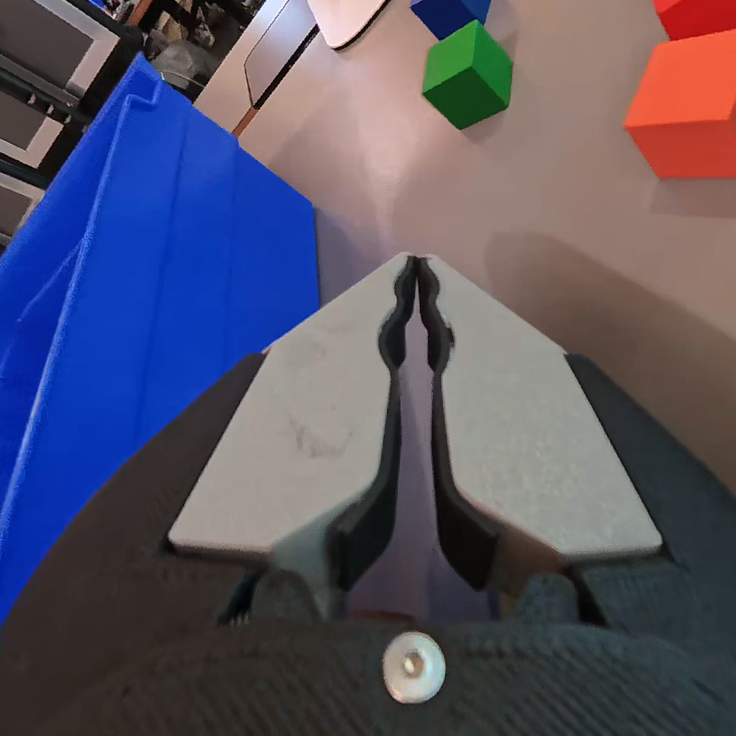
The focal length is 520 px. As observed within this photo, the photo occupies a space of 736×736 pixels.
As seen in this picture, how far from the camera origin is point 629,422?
79 mm

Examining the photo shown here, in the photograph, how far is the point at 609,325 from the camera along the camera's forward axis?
0.14m

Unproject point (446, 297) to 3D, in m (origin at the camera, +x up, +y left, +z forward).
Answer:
(0.016, -0.018, 0.109)

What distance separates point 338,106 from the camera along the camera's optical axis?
29.7 cm

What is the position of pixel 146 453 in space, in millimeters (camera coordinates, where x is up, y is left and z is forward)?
(-11, 31, 82)

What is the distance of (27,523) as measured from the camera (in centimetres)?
12.0

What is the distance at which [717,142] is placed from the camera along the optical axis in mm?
110

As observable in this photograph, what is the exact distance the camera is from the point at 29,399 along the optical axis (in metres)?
0.33

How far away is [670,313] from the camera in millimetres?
125

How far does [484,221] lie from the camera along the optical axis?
183 millimetres

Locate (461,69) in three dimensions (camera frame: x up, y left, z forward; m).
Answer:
(0.113, -0.036, 0.178)

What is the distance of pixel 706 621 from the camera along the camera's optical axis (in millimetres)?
57

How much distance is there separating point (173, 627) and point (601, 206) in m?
0.15
